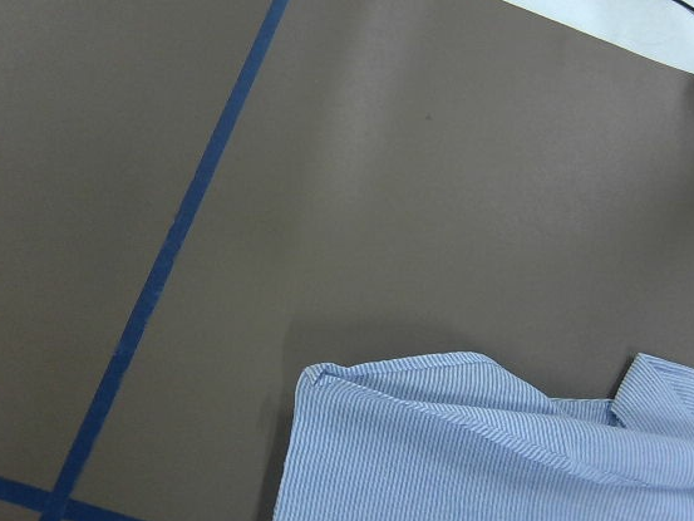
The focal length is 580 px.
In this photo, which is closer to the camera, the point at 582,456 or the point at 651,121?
the point at 582,456

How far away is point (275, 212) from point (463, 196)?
4.81 inches

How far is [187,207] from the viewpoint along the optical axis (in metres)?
0.346

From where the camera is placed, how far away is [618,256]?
1.255 ft

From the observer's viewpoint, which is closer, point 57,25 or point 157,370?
point 157,370

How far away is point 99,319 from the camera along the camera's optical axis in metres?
0.321

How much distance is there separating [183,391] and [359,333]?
10.2cm

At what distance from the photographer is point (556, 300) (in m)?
0.368

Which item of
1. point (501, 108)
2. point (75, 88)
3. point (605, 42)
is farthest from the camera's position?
point (605, 42)

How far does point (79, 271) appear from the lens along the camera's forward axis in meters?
0.326

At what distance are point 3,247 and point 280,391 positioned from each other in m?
0.170

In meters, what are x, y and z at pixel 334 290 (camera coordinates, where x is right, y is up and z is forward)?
(-0.007, -0.018, 0.346)

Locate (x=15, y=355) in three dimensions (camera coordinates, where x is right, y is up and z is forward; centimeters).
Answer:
(-17.3, -5.0, 31.0)

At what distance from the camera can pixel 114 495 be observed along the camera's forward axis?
0.299 m

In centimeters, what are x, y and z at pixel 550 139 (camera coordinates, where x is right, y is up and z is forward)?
(14.1, 8.4, 40.0)

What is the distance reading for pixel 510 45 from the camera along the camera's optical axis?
41.6cm

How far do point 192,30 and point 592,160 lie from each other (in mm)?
283

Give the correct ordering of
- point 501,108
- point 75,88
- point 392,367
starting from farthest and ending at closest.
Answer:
point 501,108 → point 75,88 → point 392,367

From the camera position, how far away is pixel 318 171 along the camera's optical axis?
1.199 ft

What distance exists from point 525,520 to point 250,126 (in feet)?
0.935

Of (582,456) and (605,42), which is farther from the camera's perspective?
(605,42)

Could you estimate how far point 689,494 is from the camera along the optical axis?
342 mm

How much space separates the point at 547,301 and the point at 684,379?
98 millimetres
